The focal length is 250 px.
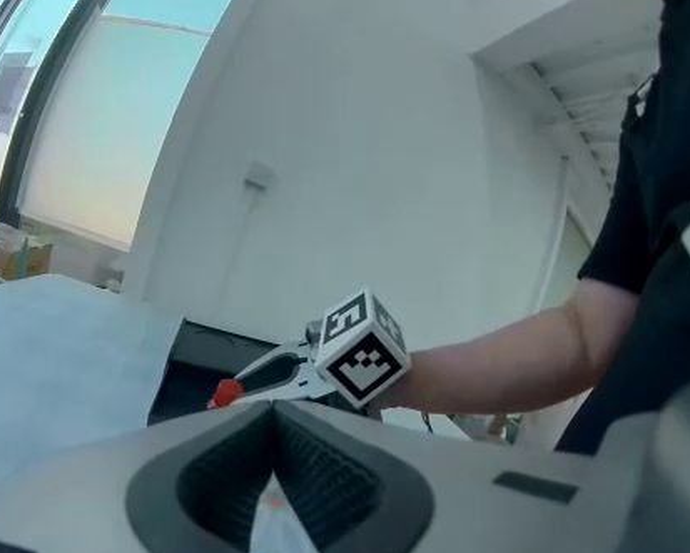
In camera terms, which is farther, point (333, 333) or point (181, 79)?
point (181, 79)

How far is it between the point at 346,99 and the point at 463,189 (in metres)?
0.716

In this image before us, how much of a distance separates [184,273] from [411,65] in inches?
54.80

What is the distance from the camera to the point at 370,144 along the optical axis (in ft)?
3.330

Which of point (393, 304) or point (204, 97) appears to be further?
point (393, 304)

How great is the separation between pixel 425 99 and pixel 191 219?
118.4cm

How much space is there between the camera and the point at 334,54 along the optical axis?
0.888 m

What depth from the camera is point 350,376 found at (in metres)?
0.218

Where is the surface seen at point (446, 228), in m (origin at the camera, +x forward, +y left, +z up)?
(1.245, -0.502, 0.232)

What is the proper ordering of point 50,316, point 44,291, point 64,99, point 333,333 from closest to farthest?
point 333,333, point 50,316, point 44,291, point 64,99

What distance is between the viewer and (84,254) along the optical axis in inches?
36.76

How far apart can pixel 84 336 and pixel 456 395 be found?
0.595 meters

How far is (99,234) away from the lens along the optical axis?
2.898ft

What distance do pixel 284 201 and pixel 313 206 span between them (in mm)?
114

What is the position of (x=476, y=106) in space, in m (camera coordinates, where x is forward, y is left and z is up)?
(1.227, -0.765, 0.905)

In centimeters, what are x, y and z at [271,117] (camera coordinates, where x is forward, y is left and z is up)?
(84.1, 25.0, 61.2)

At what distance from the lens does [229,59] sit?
730 mm

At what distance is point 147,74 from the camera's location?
819 millimetres

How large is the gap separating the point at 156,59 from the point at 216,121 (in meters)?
0.730

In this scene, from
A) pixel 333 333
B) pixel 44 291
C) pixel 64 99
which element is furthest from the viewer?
pixel 64 99

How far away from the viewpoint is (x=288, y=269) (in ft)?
3.176

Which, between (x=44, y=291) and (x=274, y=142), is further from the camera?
(x=274, y=142)

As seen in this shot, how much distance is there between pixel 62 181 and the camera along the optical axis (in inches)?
29.00
